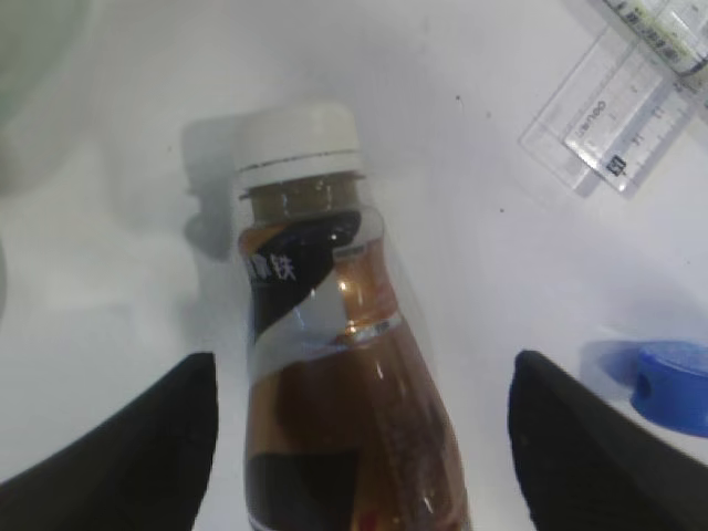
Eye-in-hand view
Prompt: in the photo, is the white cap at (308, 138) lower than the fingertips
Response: no

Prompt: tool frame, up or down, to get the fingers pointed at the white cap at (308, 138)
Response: up

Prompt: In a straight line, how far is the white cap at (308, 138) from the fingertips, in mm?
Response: 59 millimeters

